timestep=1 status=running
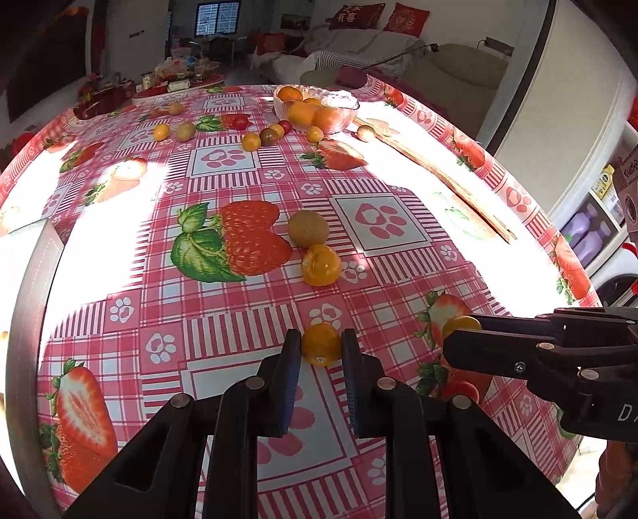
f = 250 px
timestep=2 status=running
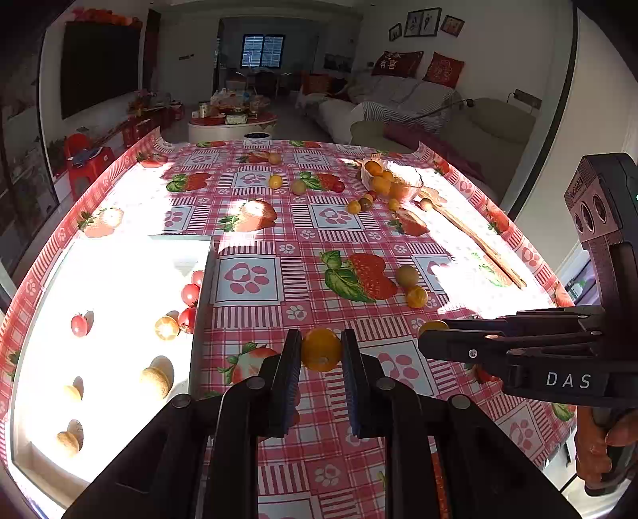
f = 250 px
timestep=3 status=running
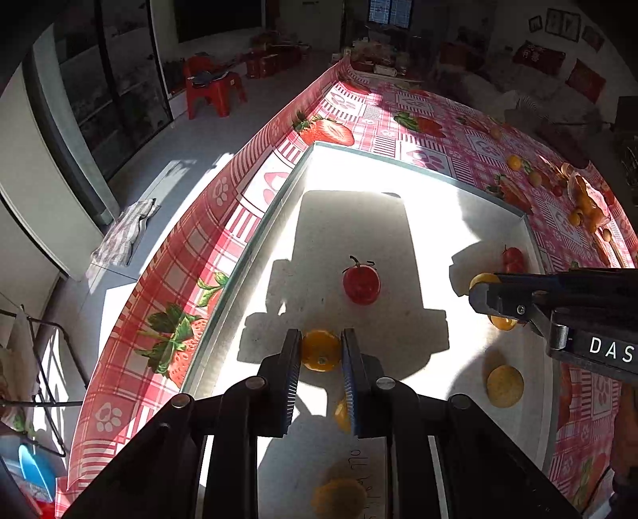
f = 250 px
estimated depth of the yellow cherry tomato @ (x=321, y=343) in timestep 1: 0.113m
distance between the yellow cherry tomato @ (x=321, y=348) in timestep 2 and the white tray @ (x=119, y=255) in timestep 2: 0.266m
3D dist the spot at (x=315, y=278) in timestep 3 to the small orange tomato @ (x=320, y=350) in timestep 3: 0.051m
